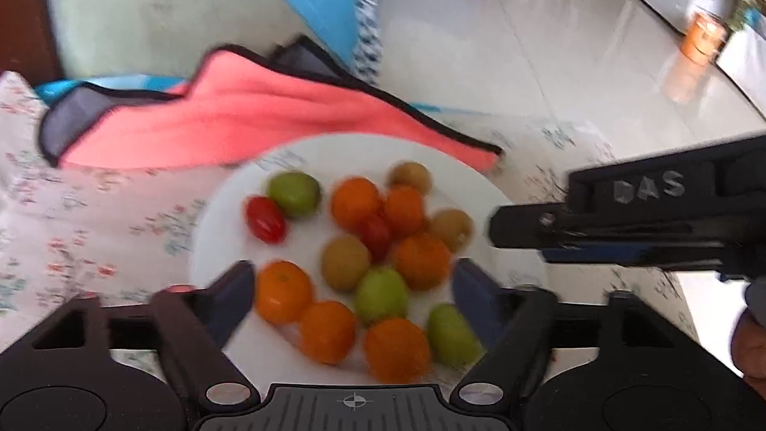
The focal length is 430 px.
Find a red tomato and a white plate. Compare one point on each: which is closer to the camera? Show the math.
Red tomato: pixel (267, 224), depth ≈ 23.7 cm
White plate: pixel (267, 355), depth ≈ 18.7 cm
Depths: 18.7 < 23.7
Closer: white plate
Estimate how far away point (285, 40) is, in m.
0.359
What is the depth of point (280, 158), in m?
0.287
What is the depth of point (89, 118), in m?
0.279
